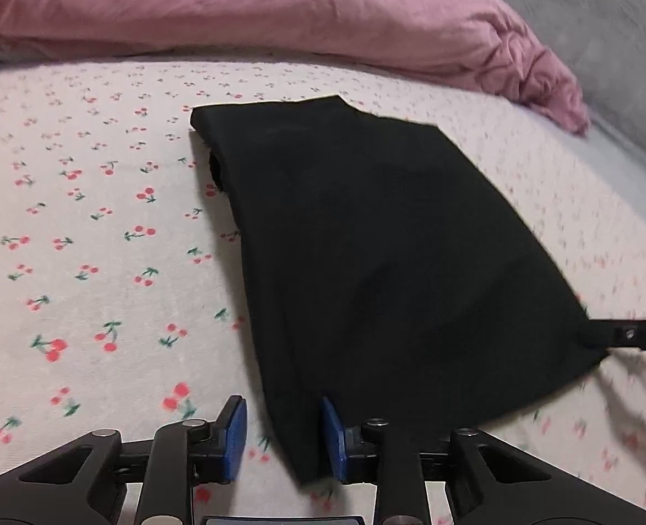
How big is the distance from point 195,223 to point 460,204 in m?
0.18

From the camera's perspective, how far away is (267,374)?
0.469 ft

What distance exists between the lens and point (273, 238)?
0.18m

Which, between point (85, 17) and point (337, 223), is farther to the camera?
point (85, 17)

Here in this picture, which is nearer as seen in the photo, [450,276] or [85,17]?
[450,276]

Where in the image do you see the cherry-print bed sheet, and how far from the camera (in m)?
[9,234], 0.180 m

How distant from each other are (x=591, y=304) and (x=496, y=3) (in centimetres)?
83.8

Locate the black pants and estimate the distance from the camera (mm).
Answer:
(383, 256), 196 mm

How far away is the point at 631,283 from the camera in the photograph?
315 millimetres

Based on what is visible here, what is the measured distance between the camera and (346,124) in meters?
0.30

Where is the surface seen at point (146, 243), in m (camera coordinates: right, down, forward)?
(-0.092, -0.011, 0.202)

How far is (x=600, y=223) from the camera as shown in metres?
0.41

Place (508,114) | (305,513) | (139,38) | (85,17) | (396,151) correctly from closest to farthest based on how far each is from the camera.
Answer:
(305,513)
(396,151)
(85,17)
(139,38)
(508,114)

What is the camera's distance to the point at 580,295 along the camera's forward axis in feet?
0.90

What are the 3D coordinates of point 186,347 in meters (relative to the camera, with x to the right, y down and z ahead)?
(-0.057, 0.035, 0.163)

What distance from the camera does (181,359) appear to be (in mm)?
158

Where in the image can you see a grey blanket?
(631,36)

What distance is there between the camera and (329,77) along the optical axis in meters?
0.53

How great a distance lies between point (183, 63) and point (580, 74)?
1287 millimetres
